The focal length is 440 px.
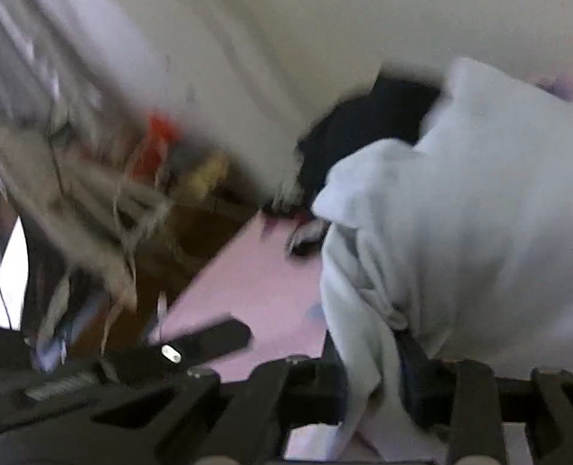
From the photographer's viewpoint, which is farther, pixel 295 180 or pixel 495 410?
pixel 295 180

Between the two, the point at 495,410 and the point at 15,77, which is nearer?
the point at 495,410

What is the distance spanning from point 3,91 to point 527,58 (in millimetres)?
2055

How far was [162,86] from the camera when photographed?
30.50 inches

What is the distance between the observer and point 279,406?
0.258 feet

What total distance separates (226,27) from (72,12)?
429 millimetres

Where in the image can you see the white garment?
[533, 240]

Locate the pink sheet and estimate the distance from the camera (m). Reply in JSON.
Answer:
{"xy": [240, 288], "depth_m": 0.499}

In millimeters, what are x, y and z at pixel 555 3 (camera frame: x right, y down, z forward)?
(247, -222, 324)

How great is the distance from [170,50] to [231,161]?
23.1 centimetres

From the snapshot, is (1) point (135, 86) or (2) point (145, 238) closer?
(2) point (145, 238)

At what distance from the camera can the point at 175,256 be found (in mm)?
773

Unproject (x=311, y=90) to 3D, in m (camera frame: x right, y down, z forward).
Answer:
(0.038, -0.243, 0.733)

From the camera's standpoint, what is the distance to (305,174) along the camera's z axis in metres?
0.45

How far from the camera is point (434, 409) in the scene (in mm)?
86

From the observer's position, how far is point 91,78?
1008 mm

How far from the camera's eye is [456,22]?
1.423 feet

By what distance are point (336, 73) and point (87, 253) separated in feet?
1.66

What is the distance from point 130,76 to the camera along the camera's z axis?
0.86 meters
